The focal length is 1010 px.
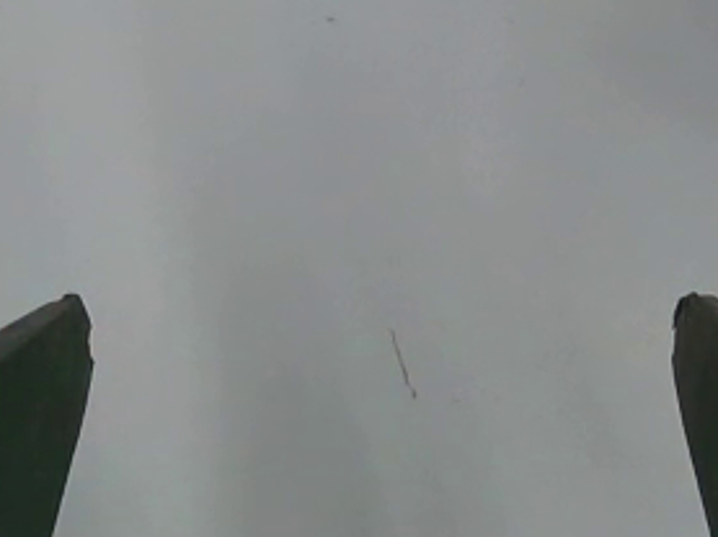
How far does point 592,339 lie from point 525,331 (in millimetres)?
23

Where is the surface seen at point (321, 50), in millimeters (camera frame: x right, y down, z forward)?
(-15, -88, 402)

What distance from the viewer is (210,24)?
16.54 inches

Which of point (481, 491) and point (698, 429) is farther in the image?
point (481, 491)

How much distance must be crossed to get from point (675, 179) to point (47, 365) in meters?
0.268

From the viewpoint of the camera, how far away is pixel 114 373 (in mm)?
387

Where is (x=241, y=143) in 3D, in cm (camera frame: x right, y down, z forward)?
(-4.7, -5.0, 40.0)

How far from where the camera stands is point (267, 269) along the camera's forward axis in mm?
382

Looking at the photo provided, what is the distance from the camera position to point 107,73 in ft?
1.401

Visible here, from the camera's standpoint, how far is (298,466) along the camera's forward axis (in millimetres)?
358

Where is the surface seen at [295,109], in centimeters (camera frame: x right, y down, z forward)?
(-2.5, -6.3, 39.8)

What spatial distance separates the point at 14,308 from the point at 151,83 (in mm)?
106

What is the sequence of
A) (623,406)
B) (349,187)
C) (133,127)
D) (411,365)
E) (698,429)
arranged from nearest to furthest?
(698,429) < (623,406) < (411,365) < (349,187) < (133,127)

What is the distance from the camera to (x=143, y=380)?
0.383 m

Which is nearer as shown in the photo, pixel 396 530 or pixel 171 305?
pixel 396 530

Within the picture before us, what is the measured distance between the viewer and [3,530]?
0.120 meters

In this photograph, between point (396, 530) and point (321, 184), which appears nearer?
point (396, 530)

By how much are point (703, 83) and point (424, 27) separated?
0.109m

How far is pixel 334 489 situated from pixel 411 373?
48 millimetres

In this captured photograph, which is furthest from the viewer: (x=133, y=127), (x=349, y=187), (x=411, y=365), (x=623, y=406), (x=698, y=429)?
(x=133, y=127)

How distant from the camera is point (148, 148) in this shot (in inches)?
16.19

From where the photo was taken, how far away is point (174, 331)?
38.5 centimetres

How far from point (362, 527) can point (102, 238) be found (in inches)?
6.11
